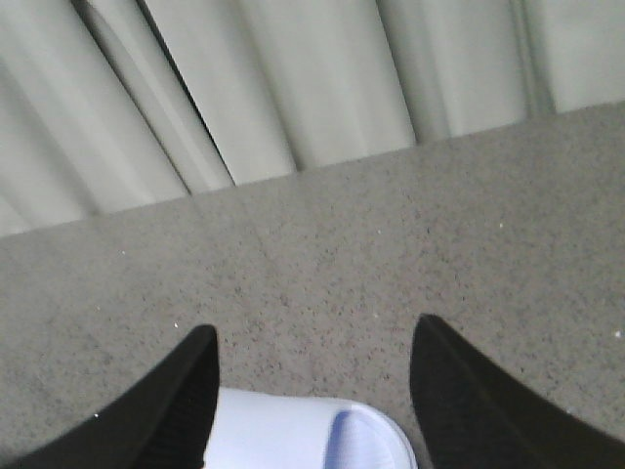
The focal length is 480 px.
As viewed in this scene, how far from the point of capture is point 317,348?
0.394 meters

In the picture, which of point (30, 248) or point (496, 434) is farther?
point (30, 248)

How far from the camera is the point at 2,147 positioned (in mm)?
699

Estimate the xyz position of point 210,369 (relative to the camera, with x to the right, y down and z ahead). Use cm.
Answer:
(-2.2, 3.1, 10.1)

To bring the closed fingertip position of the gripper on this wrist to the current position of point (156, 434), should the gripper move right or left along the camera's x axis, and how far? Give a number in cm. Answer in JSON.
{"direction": "left", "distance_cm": 2.5}

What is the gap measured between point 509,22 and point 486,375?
1.804ft

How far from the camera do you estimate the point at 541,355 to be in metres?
0.328

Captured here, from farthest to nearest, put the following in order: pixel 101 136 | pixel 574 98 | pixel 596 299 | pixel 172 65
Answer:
pixel 101 136
pixel 172 65
pixel 574 98
pixel 596 299

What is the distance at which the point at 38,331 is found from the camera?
54.3 centimetres

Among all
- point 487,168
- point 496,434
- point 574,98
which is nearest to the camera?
point 496,434

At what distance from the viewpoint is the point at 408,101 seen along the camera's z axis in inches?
23.66

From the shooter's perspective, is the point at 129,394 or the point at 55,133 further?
the point at 55,133

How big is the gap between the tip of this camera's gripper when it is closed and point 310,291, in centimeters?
33.8

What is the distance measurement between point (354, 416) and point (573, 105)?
46.7 centimetres

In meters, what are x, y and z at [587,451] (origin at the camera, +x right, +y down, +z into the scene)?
(0.035, 0.029, 0.062)

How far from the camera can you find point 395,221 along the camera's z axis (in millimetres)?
500

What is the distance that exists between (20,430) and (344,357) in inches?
11.68

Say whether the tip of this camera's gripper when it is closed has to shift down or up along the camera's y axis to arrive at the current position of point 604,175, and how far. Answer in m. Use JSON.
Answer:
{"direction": "up", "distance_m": 0.078}

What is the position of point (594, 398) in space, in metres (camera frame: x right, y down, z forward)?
(0.169, 0.106, 0.294)

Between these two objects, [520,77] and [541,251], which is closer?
[541,251]

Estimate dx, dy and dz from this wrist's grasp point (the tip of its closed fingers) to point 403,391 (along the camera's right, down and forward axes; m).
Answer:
(0.061, 0.086, 0.221)

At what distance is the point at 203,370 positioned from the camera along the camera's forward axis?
0.096 m

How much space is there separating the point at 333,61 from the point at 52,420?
18.49 inches

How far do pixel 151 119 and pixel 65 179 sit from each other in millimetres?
191

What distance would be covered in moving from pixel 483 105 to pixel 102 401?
1.694ft

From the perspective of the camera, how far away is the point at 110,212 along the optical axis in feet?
2.468

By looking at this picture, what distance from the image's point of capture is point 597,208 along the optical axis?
0.423 metres
